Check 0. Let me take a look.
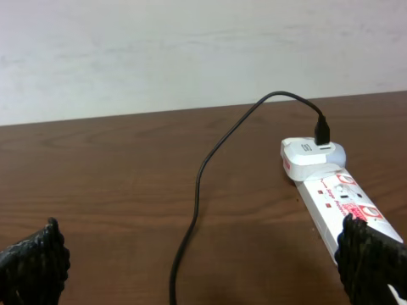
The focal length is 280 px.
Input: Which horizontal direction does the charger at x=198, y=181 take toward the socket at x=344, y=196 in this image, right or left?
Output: right
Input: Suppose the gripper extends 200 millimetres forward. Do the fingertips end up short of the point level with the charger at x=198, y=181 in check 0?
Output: yes
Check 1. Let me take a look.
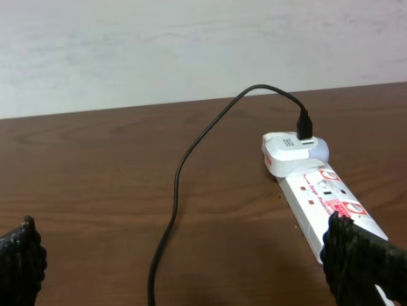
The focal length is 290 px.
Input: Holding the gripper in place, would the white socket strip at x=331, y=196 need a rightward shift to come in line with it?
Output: no
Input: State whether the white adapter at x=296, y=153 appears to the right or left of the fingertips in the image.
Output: right
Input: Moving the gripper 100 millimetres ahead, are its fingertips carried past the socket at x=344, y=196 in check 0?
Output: no
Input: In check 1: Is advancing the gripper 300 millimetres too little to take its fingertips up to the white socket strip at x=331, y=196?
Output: no
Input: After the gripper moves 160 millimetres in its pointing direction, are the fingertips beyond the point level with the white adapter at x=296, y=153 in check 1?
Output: no
